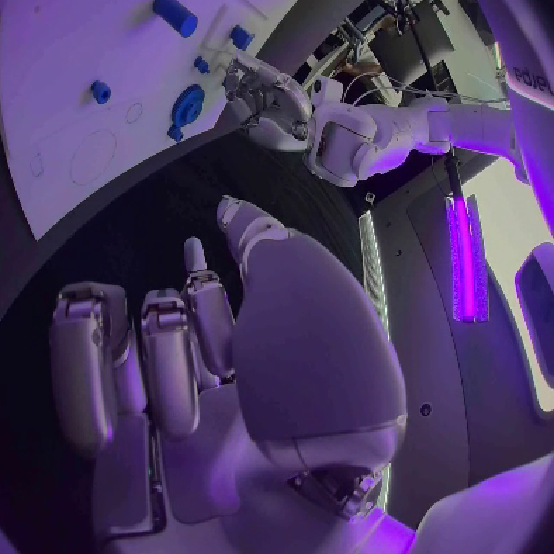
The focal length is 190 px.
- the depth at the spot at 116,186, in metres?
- around 0.224 m
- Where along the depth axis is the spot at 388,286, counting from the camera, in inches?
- around 72.7 in
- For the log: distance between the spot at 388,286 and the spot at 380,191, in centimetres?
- around 144.9 cm
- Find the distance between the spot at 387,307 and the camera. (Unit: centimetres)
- around 173.5 cm
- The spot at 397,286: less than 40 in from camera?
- no
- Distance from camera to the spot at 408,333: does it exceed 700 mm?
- yes
